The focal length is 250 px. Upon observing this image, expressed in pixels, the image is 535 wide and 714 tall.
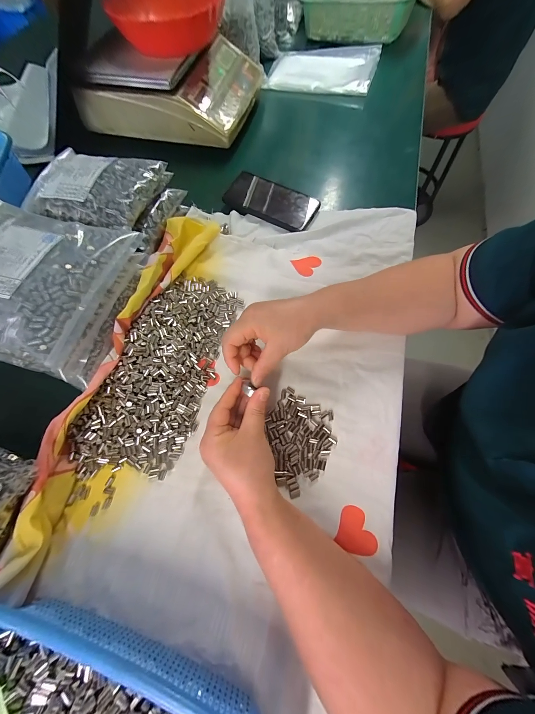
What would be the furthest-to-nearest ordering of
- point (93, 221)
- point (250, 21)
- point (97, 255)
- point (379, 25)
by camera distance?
1. point (379, 25)
2. point (250, 21)
3. point (93, 221)
4. point (97, 255)

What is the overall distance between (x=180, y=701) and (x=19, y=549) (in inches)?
8.08

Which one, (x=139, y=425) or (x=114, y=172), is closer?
(x=139, y=425)

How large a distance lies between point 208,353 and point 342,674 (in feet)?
1.023

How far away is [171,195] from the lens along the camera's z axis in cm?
39.9

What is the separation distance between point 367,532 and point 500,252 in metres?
0.312

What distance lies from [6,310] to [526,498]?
0.473m

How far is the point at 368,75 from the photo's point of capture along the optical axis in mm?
587

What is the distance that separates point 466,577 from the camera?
335 millimetres

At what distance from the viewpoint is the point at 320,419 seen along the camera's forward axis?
0.303 metres

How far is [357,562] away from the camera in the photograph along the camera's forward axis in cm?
24.1

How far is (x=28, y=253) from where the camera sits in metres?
0.278

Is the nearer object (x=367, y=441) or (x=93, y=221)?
(x=367, y=441)

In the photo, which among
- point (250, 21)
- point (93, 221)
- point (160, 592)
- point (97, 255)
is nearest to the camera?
point (160, 592)

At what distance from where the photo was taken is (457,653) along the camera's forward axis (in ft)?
1.100

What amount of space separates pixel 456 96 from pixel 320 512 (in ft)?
4.706

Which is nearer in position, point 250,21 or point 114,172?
point 114,172

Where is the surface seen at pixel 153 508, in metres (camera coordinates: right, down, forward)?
(-0.125, 0.166, 0.275)

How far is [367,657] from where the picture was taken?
0.173 meters

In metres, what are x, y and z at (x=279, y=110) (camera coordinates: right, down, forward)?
(0.029, -0.583, 0.593)

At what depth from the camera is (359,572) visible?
228 millimetres

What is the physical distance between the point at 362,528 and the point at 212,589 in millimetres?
161

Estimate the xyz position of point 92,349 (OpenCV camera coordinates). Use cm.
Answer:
(-22.3, -1.0, 31.8)
